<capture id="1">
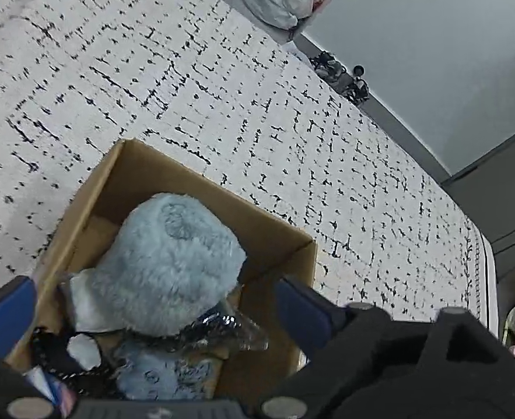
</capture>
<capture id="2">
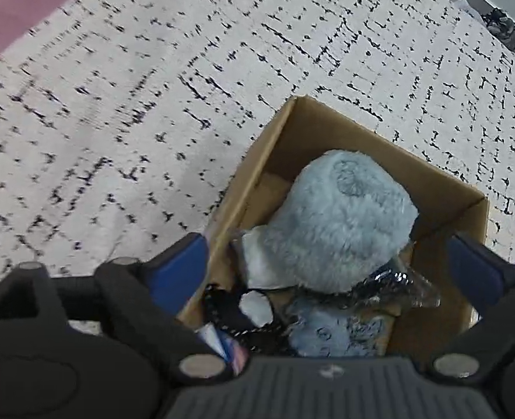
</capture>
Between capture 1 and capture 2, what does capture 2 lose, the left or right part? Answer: right
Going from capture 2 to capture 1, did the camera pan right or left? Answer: right
